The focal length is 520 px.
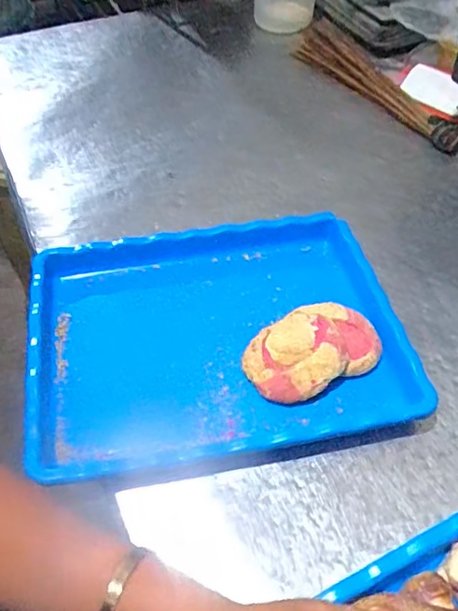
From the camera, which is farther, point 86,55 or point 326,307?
point 86,55

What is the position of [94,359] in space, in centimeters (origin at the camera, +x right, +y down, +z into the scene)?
(-14.1, 5.7, 54.7)

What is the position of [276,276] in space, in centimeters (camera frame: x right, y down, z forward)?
(5.6, -3.4, 61.9)

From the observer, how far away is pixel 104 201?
0.715 m

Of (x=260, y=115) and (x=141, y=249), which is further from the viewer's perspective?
(x=260, y=115)

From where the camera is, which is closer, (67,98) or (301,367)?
(301,367)

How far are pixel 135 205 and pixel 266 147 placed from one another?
226mm

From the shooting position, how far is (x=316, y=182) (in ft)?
2.448

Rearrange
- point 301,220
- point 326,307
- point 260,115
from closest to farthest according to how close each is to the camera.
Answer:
point 326,307 < point 301,220 < point 260,115

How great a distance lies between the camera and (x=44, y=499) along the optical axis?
1.206ft

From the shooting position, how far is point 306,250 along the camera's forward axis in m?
0.644

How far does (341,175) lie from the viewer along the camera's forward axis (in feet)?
2.496

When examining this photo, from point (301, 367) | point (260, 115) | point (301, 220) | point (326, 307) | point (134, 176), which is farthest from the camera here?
point (260, 115)

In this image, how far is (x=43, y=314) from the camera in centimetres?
56.5

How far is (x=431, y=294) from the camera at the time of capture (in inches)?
24.04

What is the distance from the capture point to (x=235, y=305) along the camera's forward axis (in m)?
0.596

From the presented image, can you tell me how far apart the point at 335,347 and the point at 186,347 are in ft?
0.503

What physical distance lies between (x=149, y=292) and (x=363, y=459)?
0.292 metres

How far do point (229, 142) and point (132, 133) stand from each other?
6.33 inches

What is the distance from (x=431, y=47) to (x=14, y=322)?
1.437 meters

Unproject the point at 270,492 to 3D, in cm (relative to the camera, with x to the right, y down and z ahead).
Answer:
(3.7, 16.5, 47.0)

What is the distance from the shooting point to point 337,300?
59.0 centimetres

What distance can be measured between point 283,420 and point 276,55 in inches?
28.59
